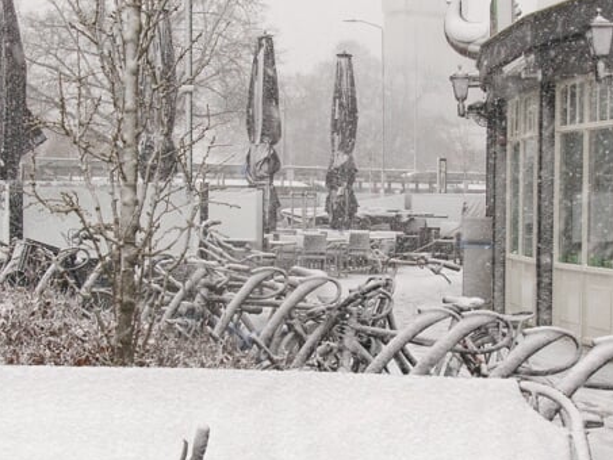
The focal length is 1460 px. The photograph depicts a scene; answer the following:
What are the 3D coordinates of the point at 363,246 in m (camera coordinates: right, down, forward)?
(0.94, 0.28, 24.11)

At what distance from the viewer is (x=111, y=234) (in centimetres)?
788

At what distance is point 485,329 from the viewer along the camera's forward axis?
24.9 ft

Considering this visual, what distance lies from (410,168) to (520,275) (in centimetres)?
6105

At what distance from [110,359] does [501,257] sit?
12.6 meters

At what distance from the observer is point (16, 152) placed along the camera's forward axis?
15157mm

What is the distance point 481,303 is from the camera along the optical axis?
824 cm

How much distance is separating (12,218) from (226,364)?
30.8 feet

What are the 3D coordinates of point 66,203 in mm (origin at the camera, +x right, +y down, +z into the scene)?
(-1175, -127, 7206)

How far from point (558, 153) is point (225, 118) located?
280 inches

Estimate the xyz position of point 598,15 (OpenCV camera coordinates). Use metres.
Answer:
(2.68, -1.96, 13.40)

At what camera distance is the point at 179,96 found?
8.47 m

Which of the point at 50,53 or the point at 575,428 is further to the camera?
the point at 50,53

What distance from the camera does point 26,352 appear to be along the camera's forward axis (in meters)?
7.08

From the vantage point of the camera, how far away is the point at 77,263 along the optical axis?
11574mm

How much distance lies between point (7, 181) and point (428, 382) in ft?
38.5

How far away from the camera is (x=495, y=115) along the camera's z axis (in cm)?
1955

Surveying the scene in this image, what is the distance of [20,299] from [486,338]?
10.4 feet

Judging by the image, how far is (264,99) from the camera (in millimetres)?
24314
